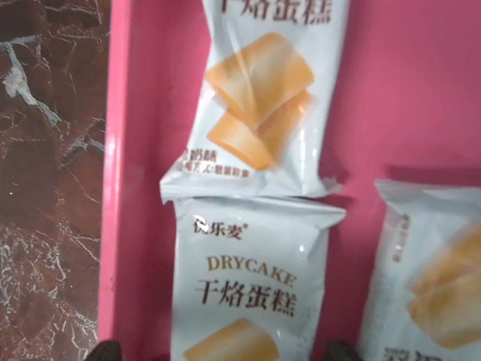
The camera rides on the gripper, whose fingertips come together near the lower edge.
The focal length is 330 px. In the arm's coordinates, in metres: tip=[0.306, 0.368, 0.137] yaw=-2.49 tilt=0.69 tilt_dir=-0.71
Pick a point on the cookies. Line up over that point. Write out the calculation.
Cookies: pixel (262, 60)
Where the gripper would land: (225, 350)
Error right in the image ≈ 0.014 m
Error up in the image ≈ 0.074 m
Image right, in the arm's axes = (cos(yaw), sin(yaw)) = (cos(-2.49), sin(-2.49)) = (-0.795, -0.606)
Image up, in the arm's axes = (-sin(yaw), cos(yaw)) = (0.606, -0.795)
Move = error right × image right + error up × image up = 0.014 × (-0.795, -0.606) + 0.074 × (0.606, -0.795) = (0.034, -0.067) m
Target = tip + move = (0.306, 0.368) + (0.034, -0.067) = (0.340, 0.301) m
Distance to move = √(0.034² + (-0.067)²) = 0.075 m
Lined up before moving (within 0.02 m)? 0.075 ≥ 0.02, so no
